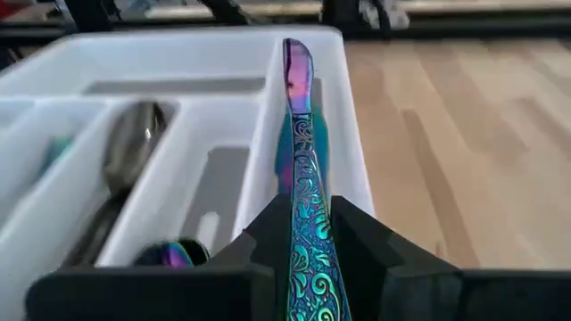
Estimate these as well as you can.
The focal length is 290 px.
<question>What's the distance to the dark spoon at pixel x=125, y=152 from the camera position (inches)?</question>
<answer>roughly 8.1 inches</answer>
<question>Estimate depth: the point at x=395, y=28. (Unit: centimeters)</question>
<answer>roughly 36.5 centimeters</answer>
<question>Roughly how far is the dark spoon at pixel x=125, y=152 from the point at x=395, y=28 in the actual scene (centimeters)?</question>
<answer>roughly 34.2 centimeters</answer>
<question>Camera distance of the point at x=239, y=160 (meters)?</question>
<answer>roughly 0.225 meters</answer>
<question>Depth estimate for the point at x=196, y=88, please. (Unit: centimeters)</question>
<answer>roughly 30.9 centimeters</answer>
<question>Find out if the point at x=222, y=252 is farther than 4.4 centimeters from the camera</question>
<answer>yes</answer>
